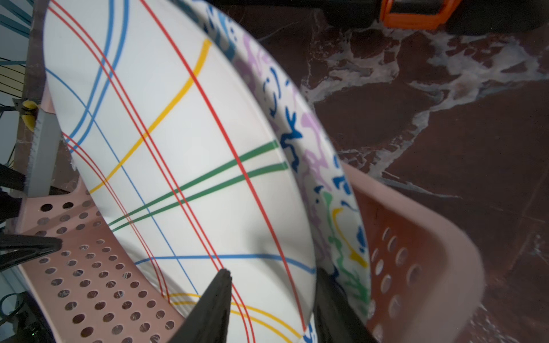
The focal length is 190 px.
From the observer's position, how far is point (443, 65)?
5.04 inches

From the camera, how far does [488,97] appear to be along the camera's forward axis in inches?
4.71

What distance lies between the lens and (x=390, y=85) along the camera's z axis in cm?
14.0

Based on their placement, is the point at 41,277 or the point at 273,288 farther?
the point at 41,277

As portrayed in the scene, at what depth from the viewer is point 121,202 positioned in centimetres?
17.7

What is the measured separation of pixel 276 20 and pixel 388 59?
100 millimetres

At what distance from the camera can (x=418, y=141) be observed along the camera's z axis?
0.437 ft

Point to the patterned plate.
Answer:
(323,165)

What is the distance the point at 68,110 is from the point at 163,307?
18.7 centimetres

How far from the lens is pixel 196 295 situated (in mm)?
169

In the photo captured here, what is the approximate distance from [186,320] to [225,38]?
0.292 ft

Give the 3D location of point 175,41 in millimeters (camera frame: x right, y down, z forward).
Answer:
(-35, -44, 71)

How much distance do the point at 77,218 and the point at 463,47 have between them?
0.382 m

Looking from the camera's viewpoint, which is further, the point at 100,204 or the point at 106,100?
the point at 100,204

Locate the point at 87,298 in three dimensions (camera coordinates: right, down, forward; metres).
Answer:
(-0.169, 0.113, 0.179)

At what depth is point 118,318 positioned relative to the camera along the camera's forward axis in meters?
0.178

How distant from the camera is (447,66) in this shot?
12.7 centimetres

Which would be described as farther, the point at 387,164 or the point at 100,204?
the point at 100,204
